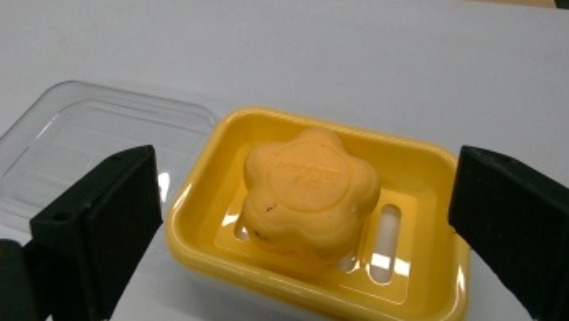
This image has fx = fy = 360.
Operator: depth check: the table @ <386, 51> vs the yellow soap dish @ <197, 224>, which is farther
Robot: The table.
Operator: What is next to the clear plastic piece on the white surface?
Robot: A yellow dish is next to the clear plastic piece.
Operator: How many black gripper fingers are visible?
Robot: Two black gripper fingers are visible.
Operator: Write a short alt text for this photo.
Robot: Gripper above a flower-shaped soap
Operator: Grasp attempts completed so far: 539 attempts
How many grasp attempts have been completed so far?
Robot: 539 attempts
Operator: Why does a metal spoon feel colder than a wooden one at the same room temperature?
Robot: Metal conducts heat away from your hand faster than wood does.
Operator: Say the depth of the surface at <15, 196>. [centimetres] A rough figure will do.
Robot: Approx. 21 cm.
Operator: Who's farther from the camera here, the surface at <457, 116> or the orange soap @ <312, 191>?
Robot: The surface at <457, 116>.
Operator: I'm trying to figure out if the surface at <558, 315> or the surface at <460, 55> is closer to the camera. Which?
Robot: The surface at <558, 315>.
